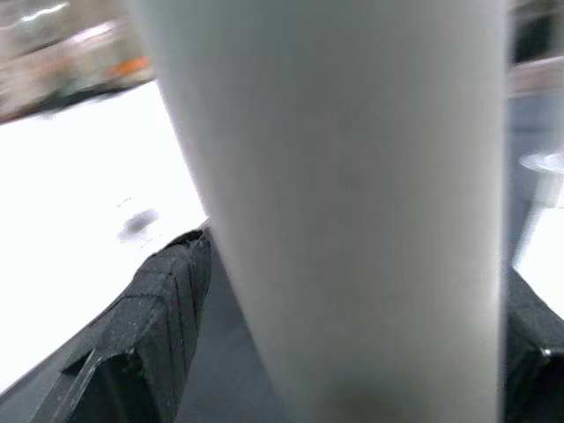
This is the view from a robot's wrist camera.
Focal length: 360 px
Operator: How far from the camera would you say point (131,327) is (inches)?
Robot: Approximately 2.4 inches
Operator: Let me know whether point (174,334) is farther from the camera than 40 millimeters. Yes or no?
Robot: Yes
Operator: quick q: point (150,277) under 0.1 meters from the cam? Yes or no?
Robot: Yes
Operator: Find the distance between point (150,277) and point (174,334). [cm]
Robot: Approximately 1.2 centimeters
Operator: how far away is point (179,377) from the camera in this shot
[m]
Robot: Approximately 0.071 meters
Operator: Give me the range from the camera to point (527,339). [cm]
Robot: Approximately 6.0 centimeters
